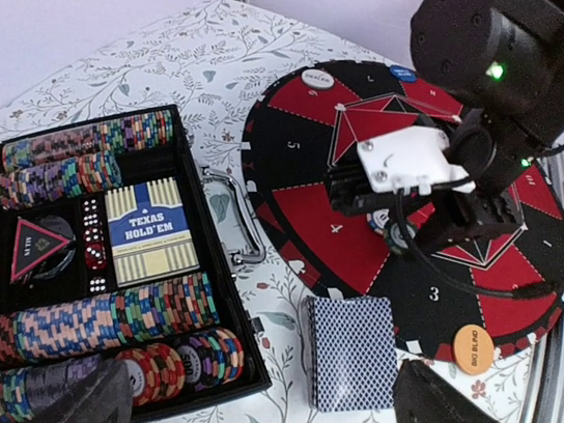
Q1. Find the depth of the point at (491,256).
A: 0.64 m B: 1.17 m C: 0.35 m D: 2.15 m
A1. C: 0.35 m

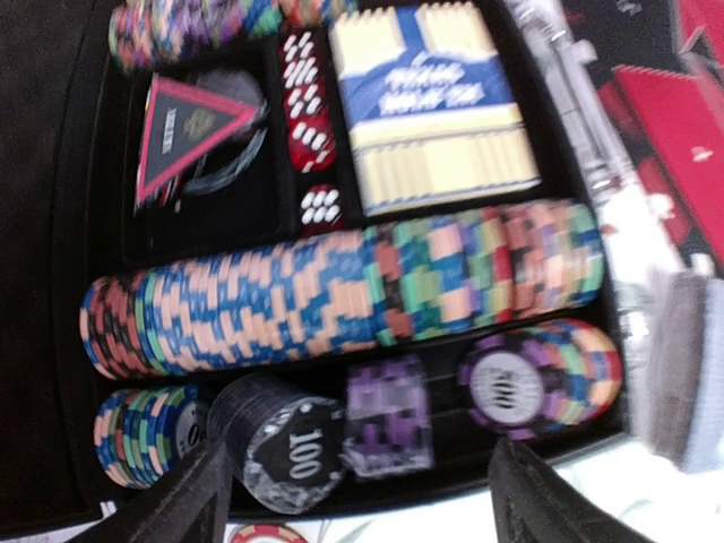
Q2. Find the depth of the point at (369,499).
A: 0.23 m B: 0.08 m C: 0.16 m D: 0.11 m
A2. D: 0.11 m

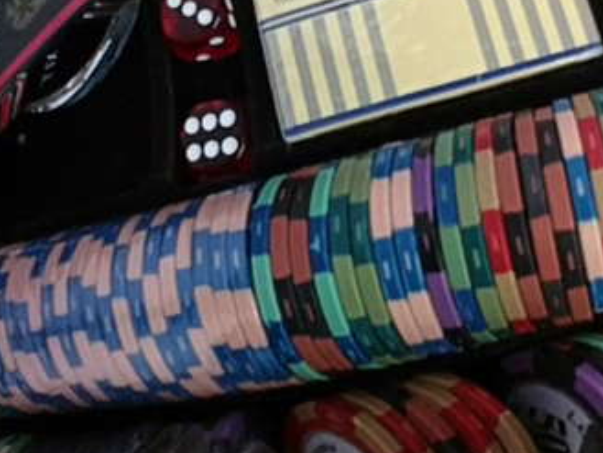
Q3. Find the depth of the point at (389,360).
A: 0.23 m B: 0.11 m
A3. B: 0.11 m

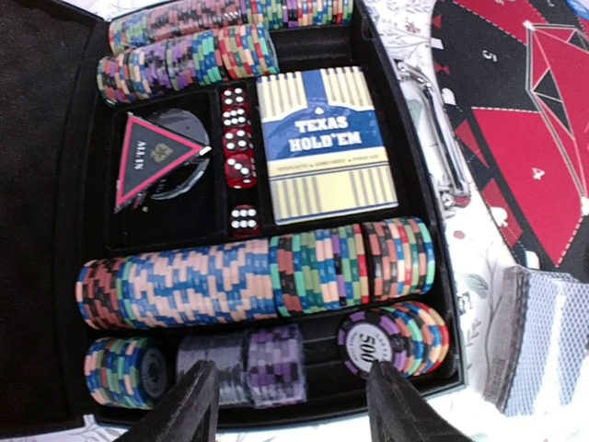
Q4. Find the depth of the point at (425,38).
A: 0.06 m B: 0.12 m C: 0.22 m D: 0.03 m
A4. C: 0.22 m

